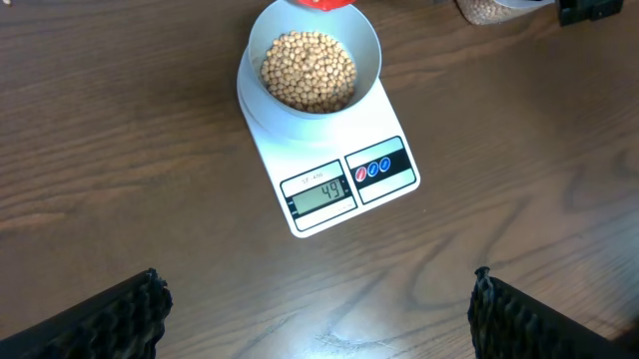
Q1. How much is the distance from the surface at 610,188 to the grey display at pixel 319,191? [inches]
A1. roughly 14.9 inches

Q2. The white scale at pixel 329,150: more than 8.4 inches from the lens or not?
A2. yes

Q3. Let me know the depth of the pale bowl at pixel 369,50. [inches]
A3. roughly 12.1 inches

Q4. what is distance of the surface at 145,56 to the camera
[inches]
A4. roughly 13.7 inches

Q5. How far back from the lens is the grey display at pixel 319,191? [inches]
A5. roughly 13.2 inches

